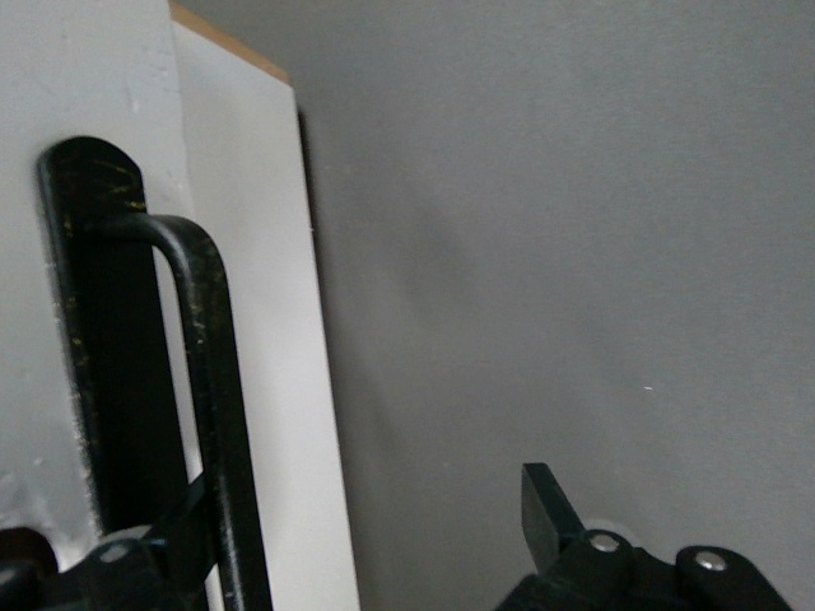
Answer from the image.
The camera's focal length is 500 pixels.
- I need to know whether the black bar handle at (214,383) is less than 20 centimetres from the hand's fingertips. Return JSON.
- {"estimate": true}
